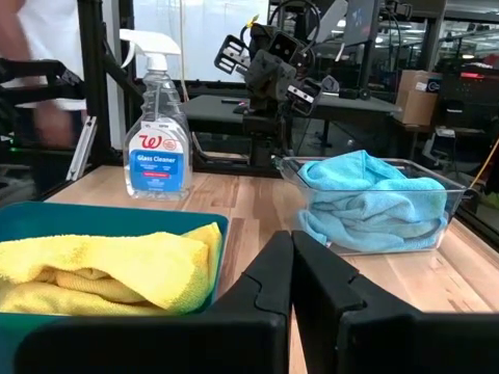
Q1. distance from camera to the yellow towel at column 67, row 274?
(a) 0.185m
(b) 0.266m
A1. b

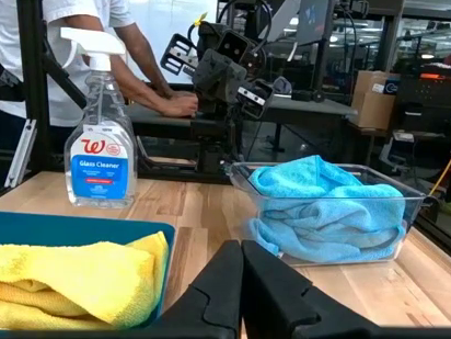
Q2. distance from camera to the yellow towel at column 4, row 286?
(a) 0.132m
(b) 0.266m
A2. b

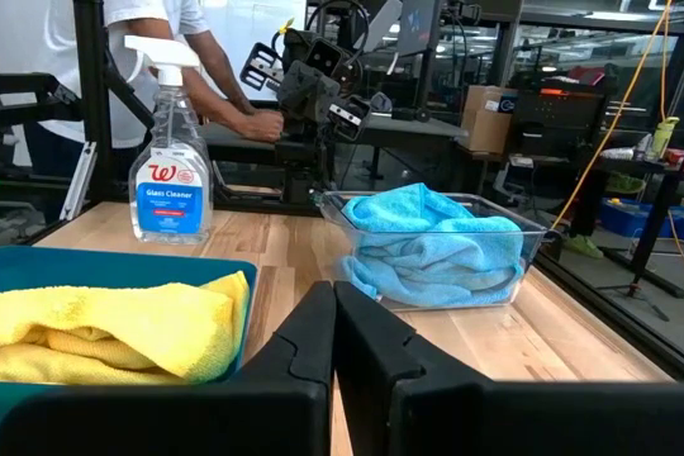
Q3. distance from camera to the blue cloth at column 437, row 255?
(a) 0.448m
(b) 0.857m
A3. a

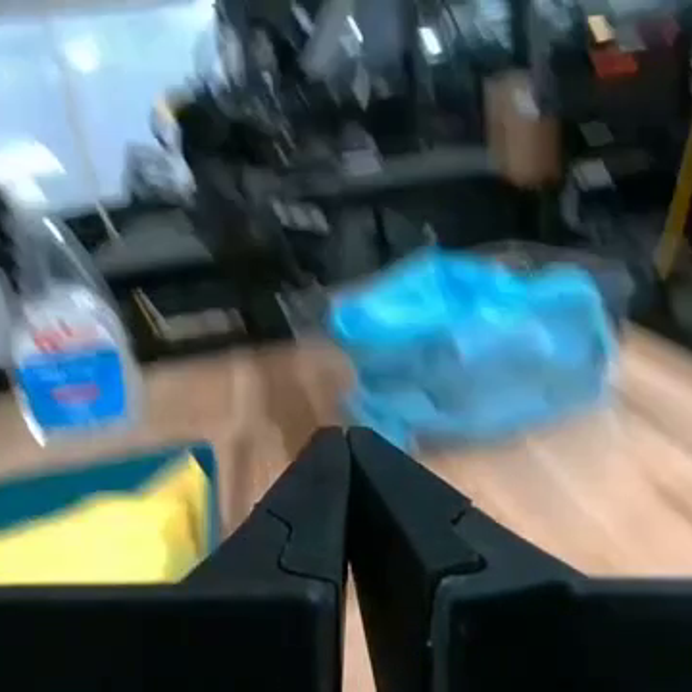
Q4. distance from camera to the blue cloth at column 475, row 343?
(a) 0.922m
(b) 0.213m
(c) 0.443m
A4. c

